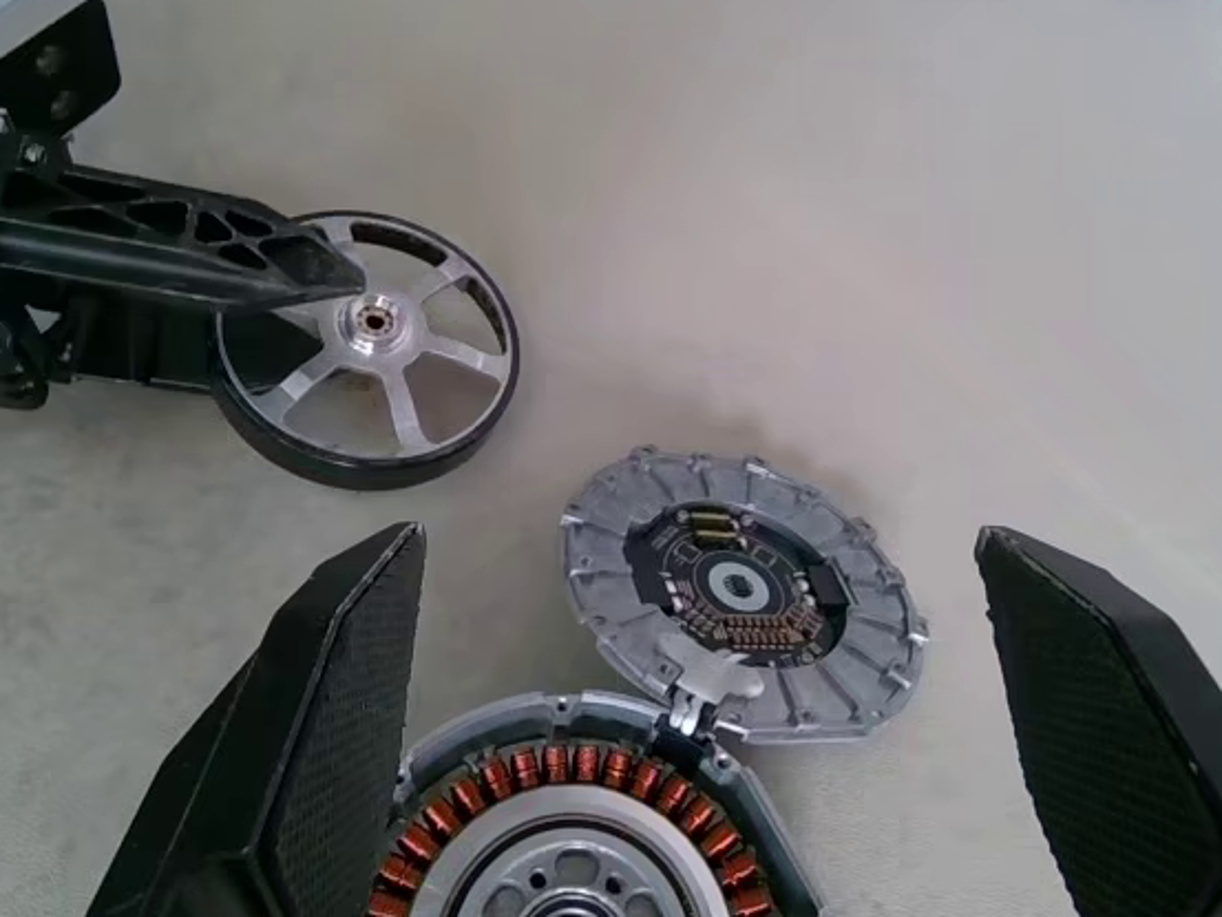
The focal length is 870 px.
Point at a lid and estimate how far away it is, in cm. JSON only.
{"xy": [732, 593], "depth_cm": 20.7}
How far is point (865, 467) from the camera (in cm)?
25.8
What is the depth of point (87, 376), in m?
0.229
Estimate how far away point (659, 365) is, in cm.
26.8
